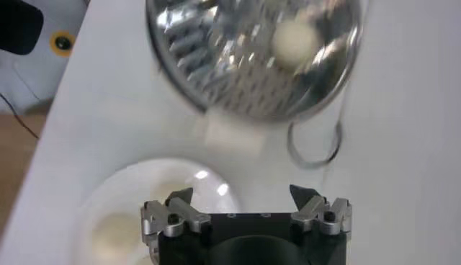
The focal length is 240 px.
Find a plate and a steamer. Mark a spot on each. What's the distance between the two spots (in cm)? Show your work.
Plate: pixel (123, 195), depth: about 43.0 cm
Steamer: pixel (238, 73), depth: about 35.8 cm
Offset across the image: about 29.0 cm
Depth offset = 43.0 - 35.8 = 7.2 cm
Distance = sqrt(offset across the image^2 + depth offset^2) = sqrt(29.0^2 + 7.2^2) = 29.9 cm
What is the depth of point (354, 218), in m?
0.62
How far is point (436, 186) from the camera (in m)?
0.72
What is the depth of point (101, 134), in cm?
42.7
